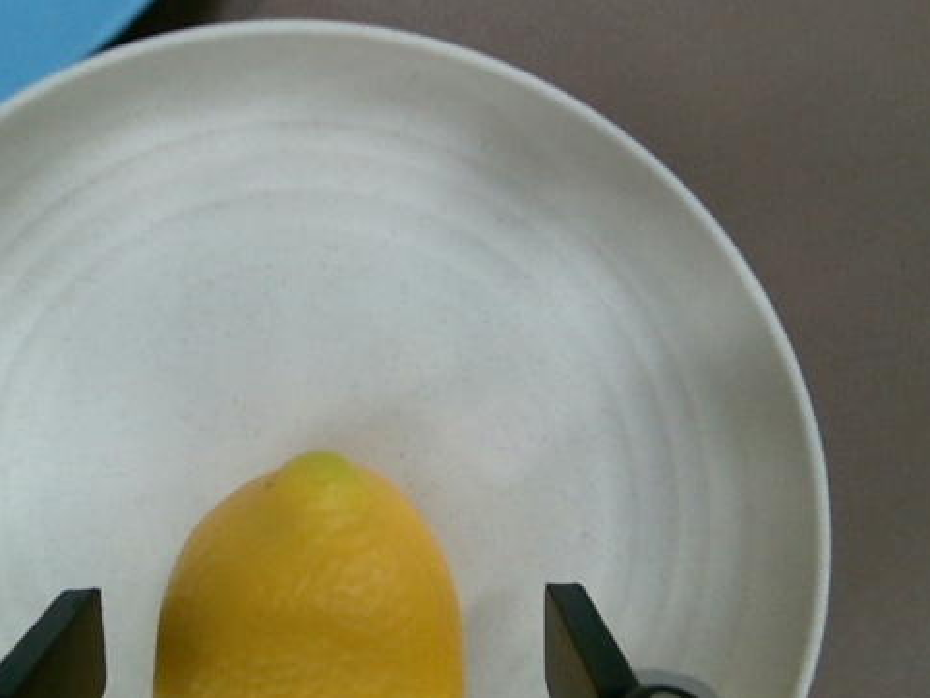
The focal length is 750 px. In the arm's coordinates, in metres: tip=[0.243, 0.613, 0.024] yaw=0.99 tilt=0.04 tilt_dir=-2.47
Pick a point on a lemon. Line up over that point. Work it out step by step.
Lemon: pixel (312, 660)
Going straight down, the gripper lands at: (324, 598)
Offset right in the image ~ 0.001 m
Offset up in the image ~ 0.004 m
Image right, in the arm's axes = (cos(yaw), sin(yaw)) = (cos(0.99), sin(0.99)) = (0.549, 0.836)
Image up, in the arm's axes = (-sin(yaw), cos(yaw)) = (-0.836, 0.549)
Move = offset right * image right + offset up * image up = 0.001 * (0.549, 0.836) + 0.004 * (-0.836, 0.549) = (-0.003, 0.003) m
Target = tip + move = (0.243, 0.613) + (-0.003, 0.003) = (0.240, 0.616) m
Distance to move = sqrt((-0.003)**2 + 0.003**2) = 0.004 m
Lined up to begin with (within 0.02 m)? 0.004 < 0.02, so yes
